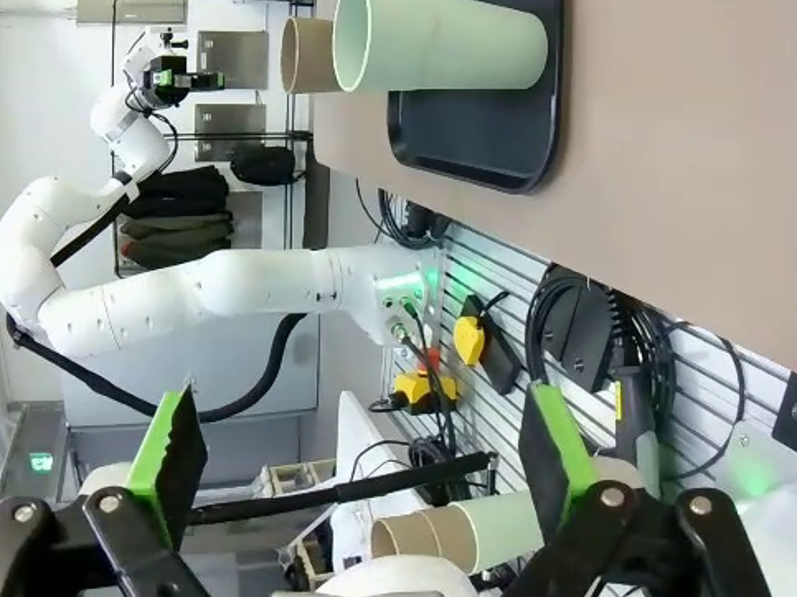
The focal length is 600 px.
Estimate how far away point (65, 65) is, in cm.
388.2
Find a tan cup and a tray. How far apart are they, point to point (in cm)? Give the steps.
Tan cup: pixel (306, 58), depth ≈ 59.8 cm
Tray: pixel (490, 137), depth ≈ 54.7 cm
Offset in the image plane ≈ 19.8 cm
Depth offset = 59.8 - 54.7 = 5.1 cm
Straight-line distance = √(offset in the image plane² + depth offset²) = √(19.8² + 5.1²) = 20.4 cm
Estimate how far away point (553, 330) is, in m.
0.669
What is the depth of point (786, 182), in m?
0.258
